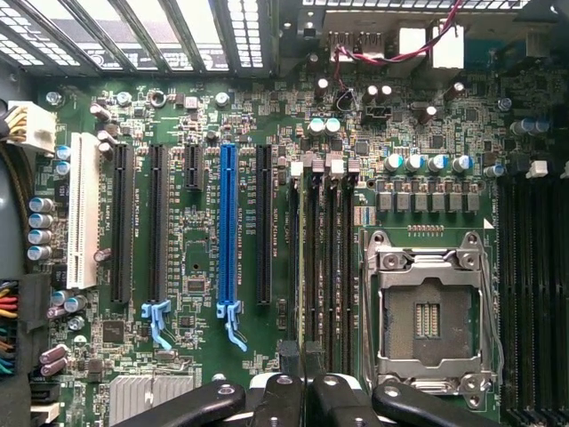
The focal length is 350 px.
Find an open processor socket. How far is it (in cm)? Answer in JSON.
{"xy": [428, 312], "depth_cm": 20.5}
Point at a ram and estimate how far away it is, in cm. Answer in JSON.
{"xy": [296, 266], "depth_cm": 20.4}
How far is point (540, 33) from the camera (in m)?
0.192
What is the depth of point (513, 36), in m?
0.197
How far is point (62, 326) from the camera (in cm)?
20.3
